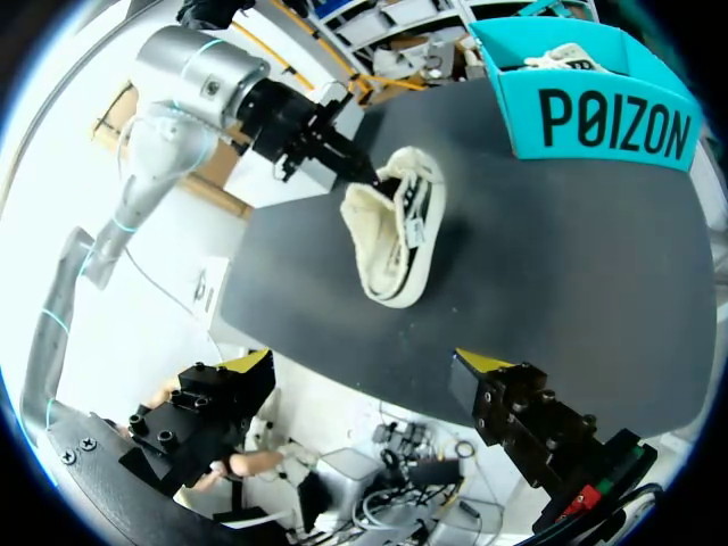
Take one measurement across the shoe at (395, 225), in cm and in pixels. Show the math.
Real size ≈ 13.4 cm
Opposite edges: (341, 212), (436, 236)
Size in the image = √((436 − 341)² + (236 − 212)²) = 98 px
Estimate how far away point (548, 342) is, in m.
0.20
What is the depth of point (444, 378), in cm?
26.3
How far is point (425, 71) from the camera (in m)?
1.29
